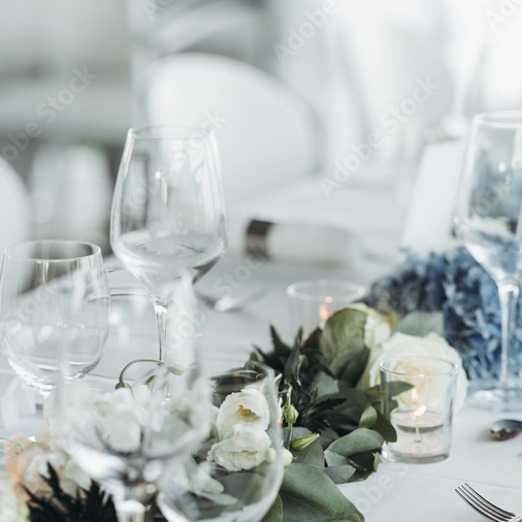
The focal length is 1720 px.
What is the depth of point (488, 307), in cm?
131.6
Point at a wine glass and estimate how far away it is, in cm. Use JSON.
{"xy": [510, 225], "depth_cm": 125.0}
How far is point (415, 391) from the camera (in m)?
1.160
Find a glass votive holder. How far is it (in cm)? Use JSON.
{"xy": [418, 408], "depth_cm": 116.9}
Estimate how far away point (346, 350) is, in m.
1.194
